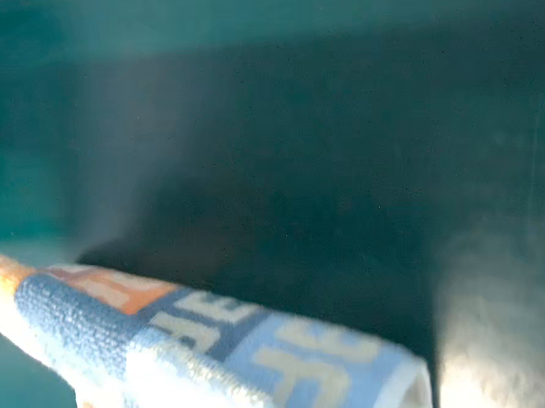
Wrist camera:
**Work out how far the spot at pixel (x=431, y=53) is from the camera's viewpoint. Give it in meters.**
Roughly 0.148 m.

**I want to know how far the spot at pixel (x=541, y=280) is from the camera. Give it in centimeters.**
Roughly 14.1 cm.

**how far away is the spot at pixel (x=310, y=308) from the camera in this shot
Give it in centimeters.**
Roughly 19.4 cm.

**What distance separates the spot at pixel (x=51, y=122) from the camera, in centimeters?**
Roughly 27.4 cm.

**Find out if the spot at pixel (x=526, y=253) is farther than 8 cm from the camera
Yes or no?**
Yes.

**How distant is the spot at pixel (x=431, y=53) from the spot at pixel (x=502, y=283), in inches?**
Roughly 3.2 in.

